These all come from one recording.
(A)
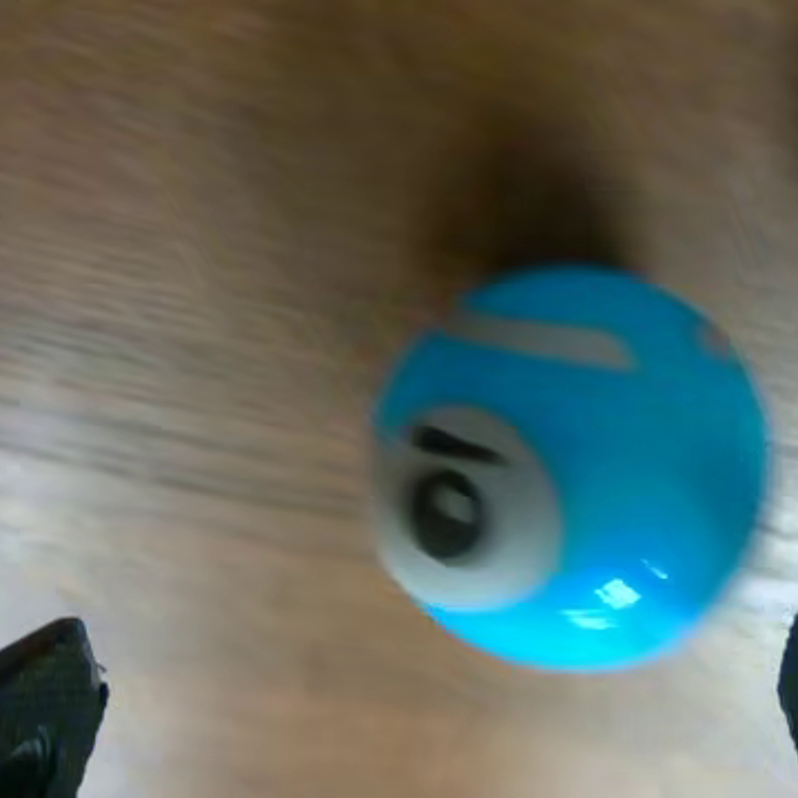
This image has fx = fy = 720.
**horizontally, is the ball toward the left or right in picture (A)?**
right

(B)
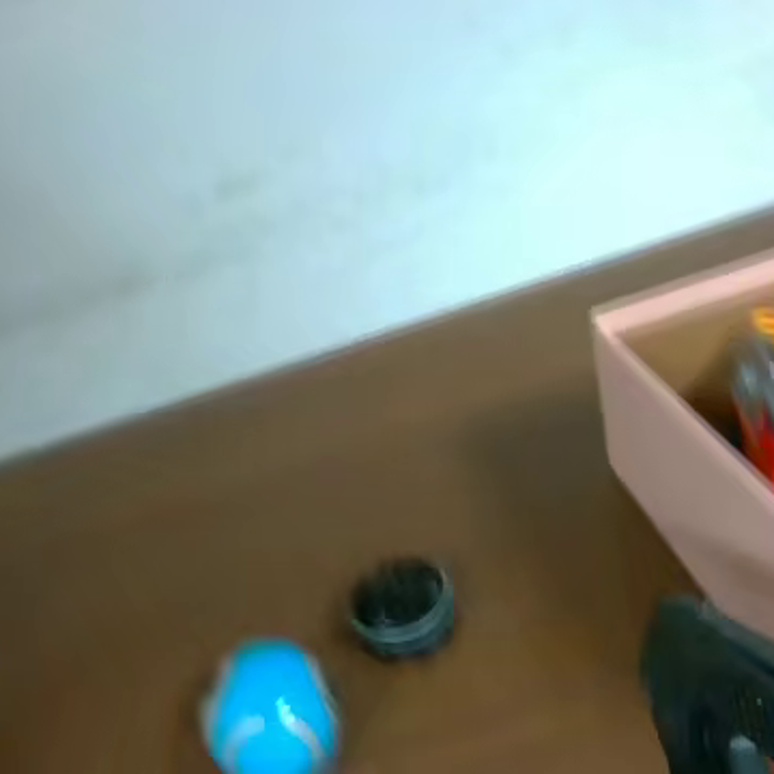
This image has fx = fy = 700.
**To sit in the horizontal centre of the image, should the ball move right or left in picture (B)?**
right

